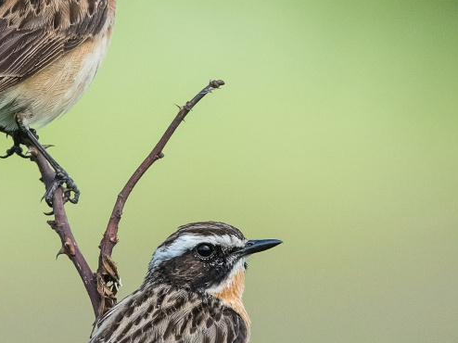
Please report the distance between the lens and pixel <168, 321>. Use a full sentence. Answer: In this image, the depth of pixel <168, 321> is roughly 860 mm.
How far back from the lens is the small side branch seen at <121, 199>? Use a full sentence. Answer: The small side branch seen at <121, 199> has a depth from the camera of 669 mm.
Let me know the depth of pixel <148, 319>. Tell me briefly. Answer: Pixel <148, 319> is at a depth of 858 mm.
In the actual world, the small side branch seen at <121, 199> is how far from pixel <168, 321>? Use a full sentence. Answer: A string stretched from the small side branch seen at <121, 199> to pixel <168, 321> would measure 198 mm.
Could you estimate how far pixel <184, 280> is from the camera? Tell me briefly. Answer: Looking through the camera, pixel <184, 280> is about 904 mm away.
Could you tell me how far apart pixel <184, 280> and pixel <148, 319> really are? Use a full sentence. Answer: Taking depth into account, pixel <184, 280> and pixel <148, 319> are 50 mm apart.
